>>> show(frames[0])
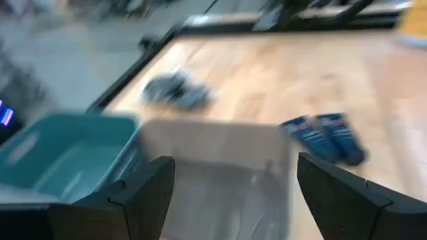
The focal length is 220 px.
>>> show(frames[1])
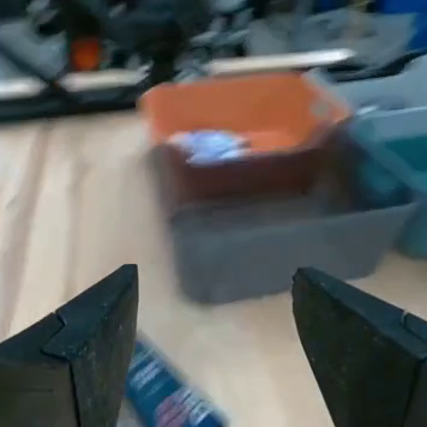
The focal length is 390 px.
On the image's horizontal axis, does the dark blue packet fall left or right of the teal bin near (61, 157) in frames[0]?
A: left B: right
B: right
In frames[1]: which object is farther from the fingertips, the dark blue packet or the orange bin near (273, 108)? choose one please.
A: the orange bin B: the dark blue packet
A: the orange bin
